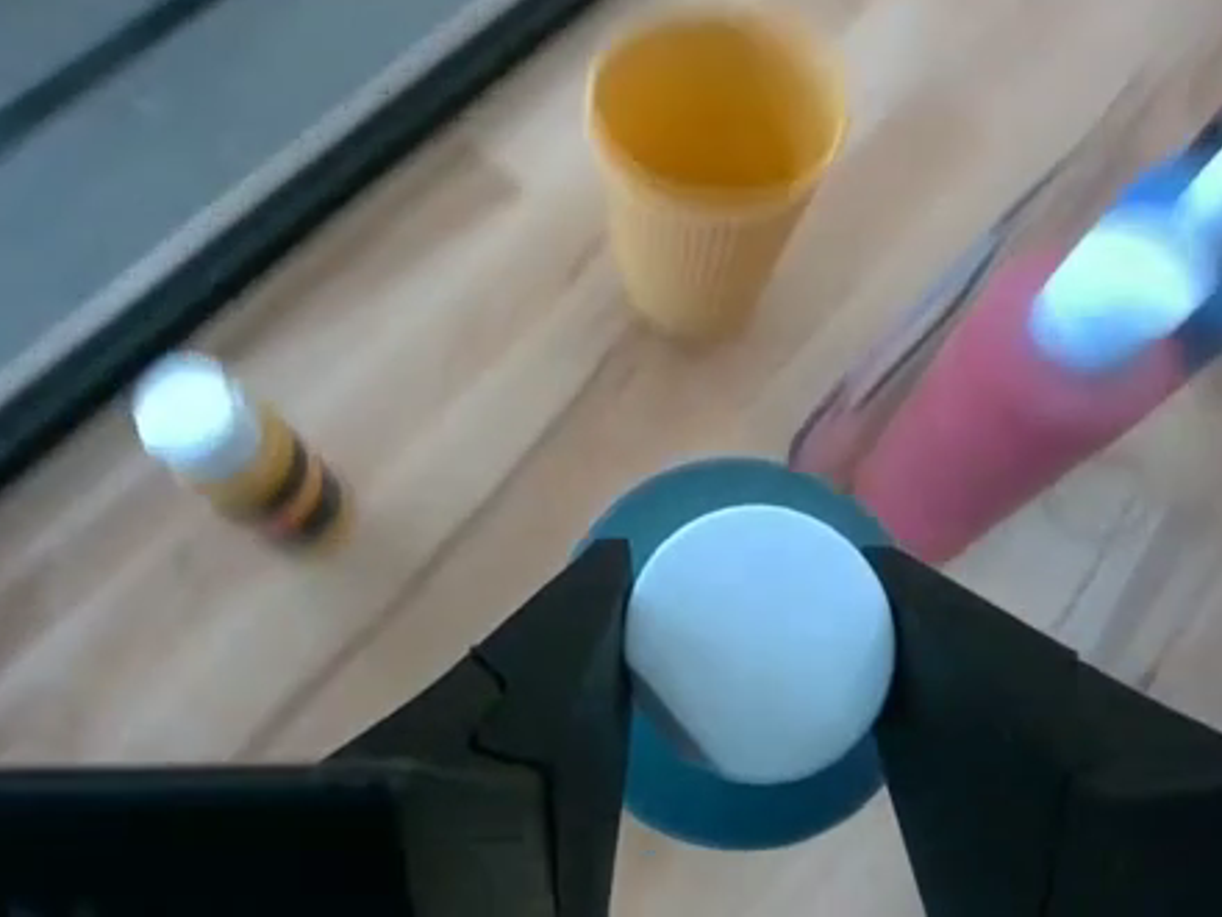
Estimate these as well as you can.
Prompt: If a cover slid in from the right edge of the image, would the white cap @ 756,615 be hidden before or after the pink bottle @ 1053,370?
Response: after

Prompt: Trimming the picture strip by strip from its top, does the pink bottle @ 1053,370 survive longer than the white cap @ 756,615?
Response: no

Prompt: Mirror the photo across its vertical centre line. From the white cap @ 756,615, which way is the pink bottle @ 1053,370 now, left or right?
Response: left

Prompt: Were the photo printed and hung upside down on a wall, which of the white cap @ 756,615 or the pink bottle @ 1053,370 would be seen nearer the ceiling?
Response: the white cap

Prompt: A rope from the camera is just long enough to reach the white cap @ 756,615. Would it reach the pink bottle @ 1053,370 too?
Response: no

